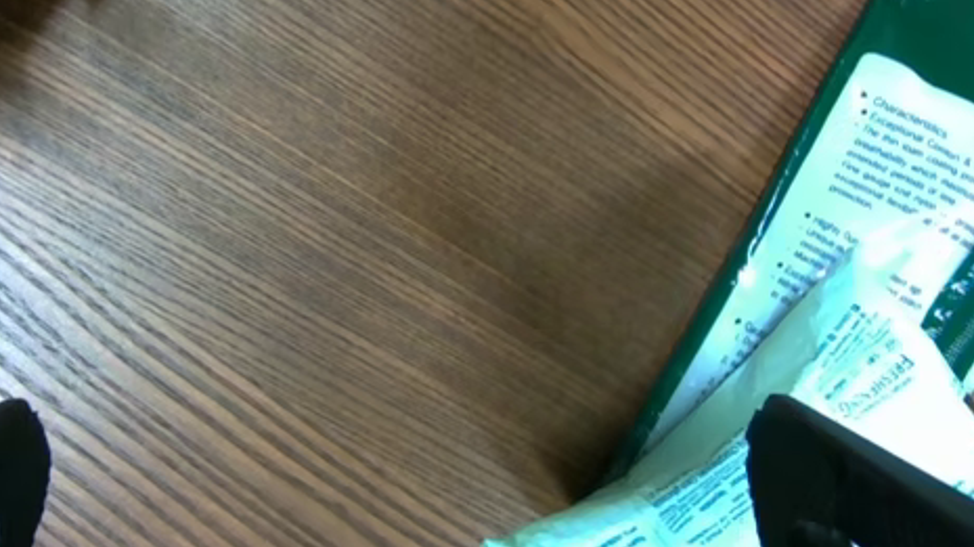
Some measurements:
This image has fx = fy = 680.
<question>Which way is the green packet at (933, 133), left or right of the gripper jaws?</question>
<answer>right</answer>
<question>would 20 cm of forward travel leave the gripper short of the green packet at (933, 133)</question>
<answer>no</answer>
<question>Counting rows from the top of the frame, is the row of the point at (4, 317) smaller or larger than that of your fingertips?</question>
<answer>smaller</answer>
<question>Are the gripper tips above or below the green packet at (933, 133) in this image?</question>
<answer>below</answer>
